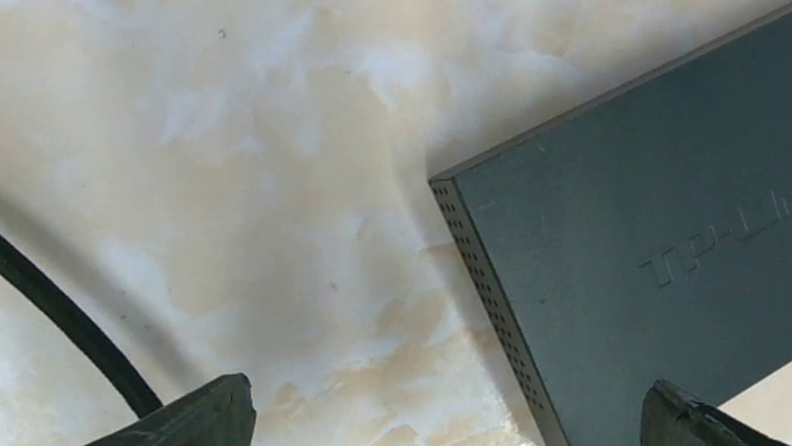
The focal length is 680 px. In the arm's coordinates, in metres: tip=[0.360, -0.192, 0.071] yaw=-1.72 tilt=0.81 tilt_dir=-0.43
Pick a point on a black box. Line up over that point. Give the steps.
Black box: at (711, 215)
Going straight down, the gripper lands at: (388, 357)
Offset right in the image ≈ 0.089 m
Offset up in the image ≈ 0.043 m
Image right, in the arm's axes = (cos(yaw), sin(yaw)) = (cos(-1.72), sin(-1.72)) = (-0.149, -0.989)
Image up, in the arm's axes = (-sin(yaw), cos(yaw)) = (0.989, -0.149)
Move = offset right × image right + offset up × image up = 0.089 × (-0.149, -0.989) + 0.043 × (0.989, -0.149) = (0.029, -0.094) m
Goal = tip + move = (0.360, -0.192) + (0.029, -0.094) = (0.389, -0.286) m
Length of the move = √(0.029² + (-0.094)²) = 0.098 m
Lined up already (within 0.02 m)? 0.098 ≥ 0.02, so no
